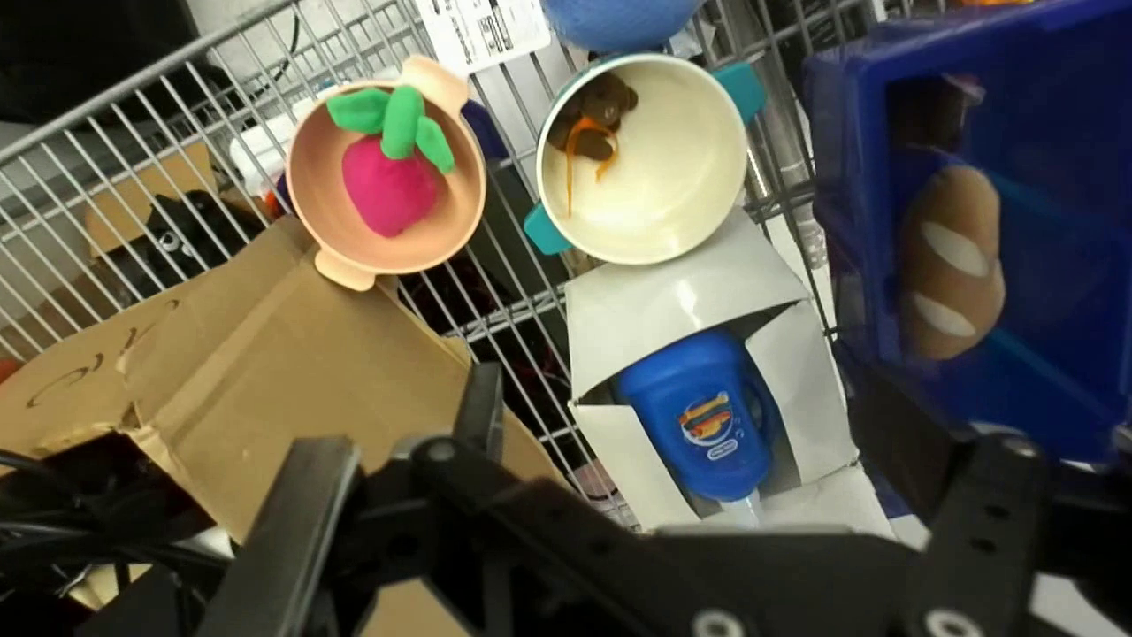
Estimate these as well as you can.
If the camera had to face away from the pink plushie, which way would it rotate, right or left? Right
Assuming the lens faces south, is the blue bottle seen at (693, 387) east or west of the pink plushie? West
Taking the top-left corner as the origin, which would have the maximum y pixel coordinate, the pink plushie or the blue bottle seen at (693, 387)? The blue bottle
